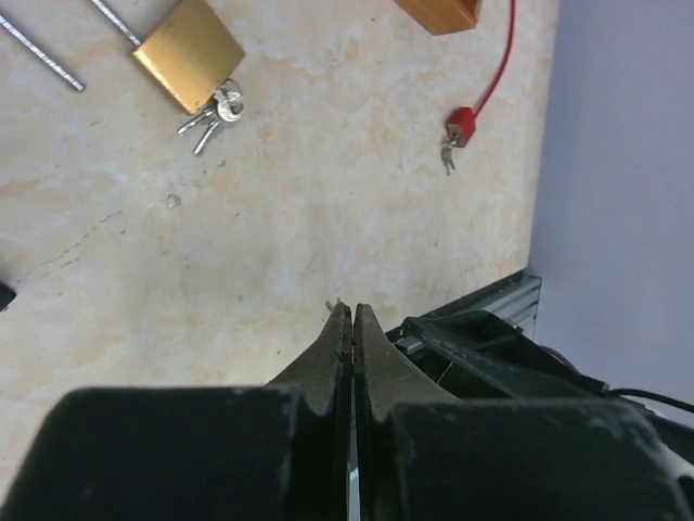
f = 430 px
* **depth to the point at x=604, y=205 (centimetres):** 66.0
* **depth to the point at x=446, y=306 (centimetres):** 55.4
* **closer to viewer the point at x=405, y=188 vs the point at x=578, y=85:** point at x=405, y=188
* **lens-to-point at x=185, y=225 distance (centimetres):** 28.2
